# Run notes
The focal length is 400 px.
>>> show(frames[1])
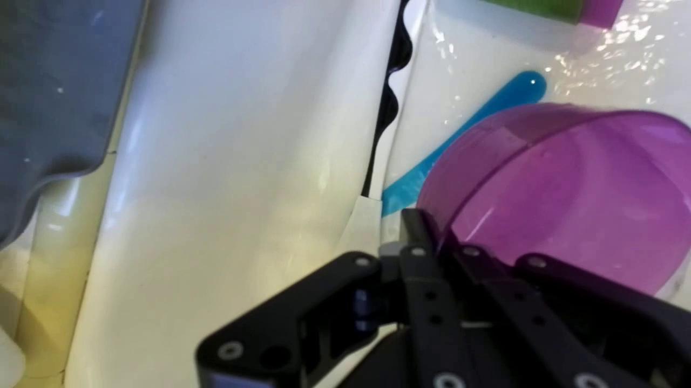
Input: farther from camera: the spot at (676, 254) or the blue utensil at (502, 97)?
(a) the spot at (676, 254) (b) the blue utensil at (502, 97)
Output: b
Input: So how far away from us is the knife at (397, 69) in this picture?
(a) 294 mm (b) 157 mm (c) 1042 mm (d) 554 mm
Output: a
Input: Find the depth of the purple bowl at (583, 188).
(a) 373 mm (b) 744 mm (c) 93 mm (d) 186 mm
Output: d
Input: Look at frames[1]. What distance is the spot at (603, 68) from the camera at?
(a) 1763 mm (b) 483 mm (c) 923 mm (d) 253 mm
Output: d
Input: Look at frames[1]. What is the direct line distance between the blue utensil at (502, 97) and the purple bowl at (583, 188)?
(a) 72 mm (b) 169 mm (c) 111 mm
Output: c
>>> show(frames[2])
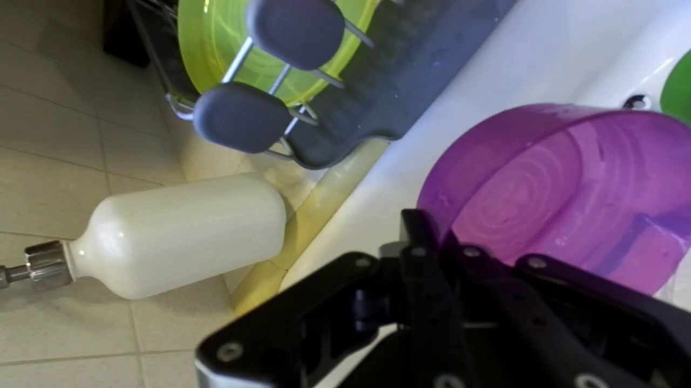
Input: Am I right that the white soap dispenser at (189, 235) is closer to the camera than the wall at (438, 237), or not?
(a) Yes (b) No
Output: b
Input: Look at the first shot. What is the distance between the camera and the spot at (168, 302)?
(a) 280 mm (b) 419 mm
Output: a
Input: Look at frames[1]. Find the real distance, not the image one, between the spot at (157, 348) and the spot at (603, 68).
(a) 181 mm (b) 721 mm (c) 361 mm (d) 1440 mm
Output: c
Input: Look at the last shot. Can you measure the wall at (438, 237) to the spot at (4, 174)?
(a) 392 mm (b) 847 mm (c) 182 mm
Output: a
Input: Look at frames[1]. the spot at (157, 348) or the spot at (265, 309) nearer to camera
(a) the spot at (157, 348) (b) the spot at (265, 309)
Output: b
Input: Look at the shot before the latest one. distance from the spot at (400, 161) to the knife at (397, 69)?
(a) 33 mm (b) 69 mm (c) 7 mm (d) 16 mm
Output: b
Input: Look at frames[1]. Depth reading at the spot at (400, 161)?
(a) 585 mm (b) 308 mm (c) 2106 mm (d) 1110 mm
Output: b
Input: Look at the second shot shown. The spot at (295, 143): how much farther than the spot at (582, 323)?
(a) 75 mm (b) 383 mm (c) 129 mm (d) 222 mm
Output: d
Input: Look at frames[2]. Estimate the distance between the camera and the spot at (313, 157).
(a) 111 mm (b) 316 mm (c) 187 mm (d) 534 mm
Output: b
